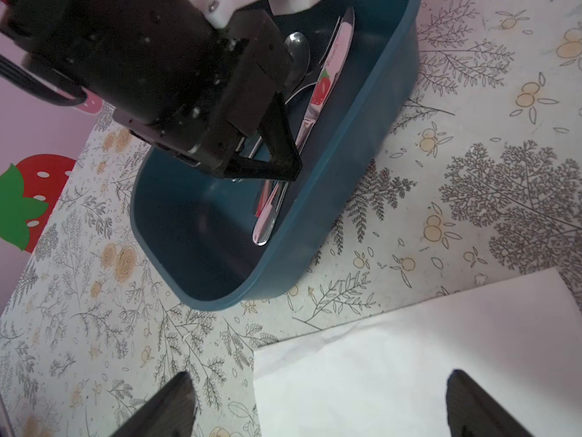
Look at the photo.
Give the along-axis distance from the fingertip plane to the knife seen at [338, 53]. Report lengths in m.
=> 0.204 m
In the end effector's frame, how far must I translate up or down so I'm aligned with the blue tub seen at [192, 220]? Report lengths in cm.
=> 3.6 cm down
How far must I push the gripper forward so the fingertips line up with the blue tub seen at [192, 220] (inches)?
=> 7.4 in
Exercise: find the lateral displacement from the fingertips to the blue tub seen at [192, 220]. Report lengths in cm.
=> 11.8 cm to the left
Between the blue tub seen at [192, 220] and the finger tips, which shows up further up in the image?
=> the blue tub seen at [192, 220]
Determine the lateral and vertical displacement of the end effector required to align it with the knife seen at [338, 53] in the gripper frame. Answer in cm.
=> 1.7 cm to the right; 9.5 cm up
